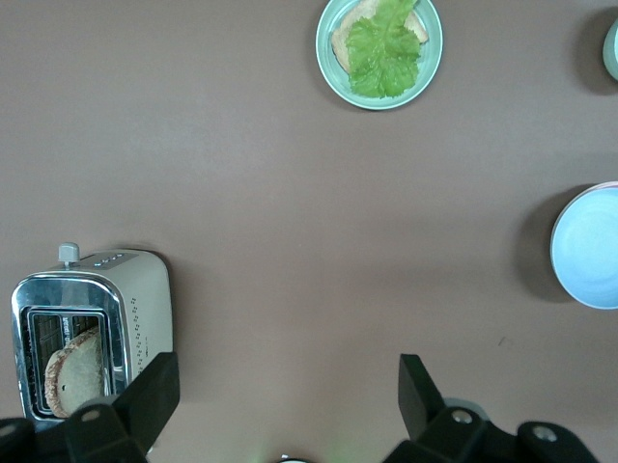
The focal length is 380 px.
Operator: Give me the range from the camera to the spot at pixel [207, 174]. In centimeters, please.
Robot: Around 63.7cm.
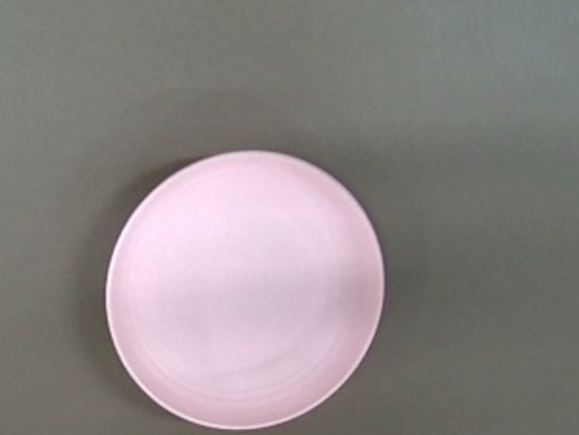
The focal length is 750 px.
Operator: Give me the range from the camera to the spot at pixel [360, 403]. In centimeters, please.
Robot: Around 58.0cm.
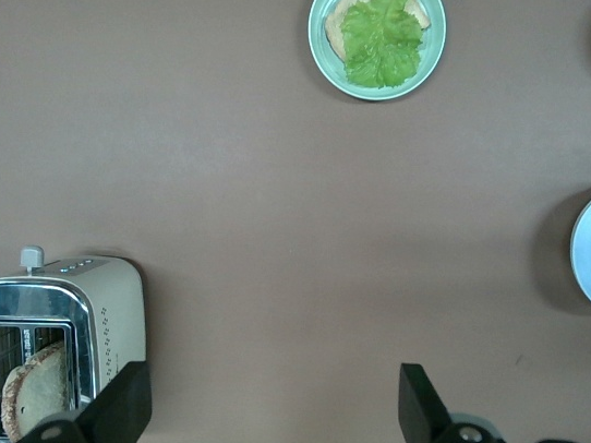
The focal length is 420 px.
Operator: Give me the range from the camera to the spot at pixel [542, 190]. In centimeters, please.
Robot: Around 65.2cm.
